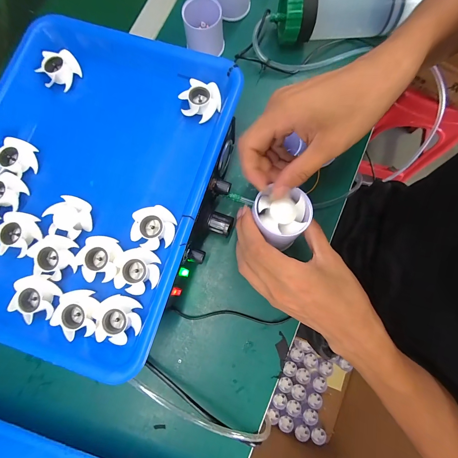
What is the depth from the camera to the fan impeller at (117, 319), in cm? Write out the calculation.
Edges: (118, 294), (117, 345)
Actual span across the line of sight ≈ 4.9 cm
Span in pixels = √((118 - 117)² + (345 - 294)²) = 51 px
Focal length ≈ 240 px
Depth = focal length × actual span / span in pixels = 240 × 4.9 / 51 = 23.1 cm
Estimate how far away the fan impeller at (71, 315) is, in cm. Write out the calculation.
Edges: (72, 291), (72, 341)
Actual span across the line of sight ≈ 4.8 cm
Span in pixels = 341 - 291 = 50 px
Depth = focal length × actual span / span in pixels = 240 × 4.8 / 50 = 23.0 cm
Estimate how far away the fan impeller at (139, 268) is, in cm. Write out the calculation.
Edges: (138, 247), (138, 295)
Actual span across the line of sight ≈ 4.7 cm
Span in pixels = 295 - 247 = 48 px
Depth = focal length × actual span / span in pixels = 240 × 4.7 / 48 = 23.5 cm
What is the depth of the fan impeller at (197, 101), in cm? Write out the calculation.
Edges: (199, 80), (199, 124)
Actual span across the line of sight ≈ 4.8 cm
Span in pixels = 124 - 80 = 44 px
Depth = focal length × actual span / span in pixels = 240 × 4.8 / 44 = 26.2 cm
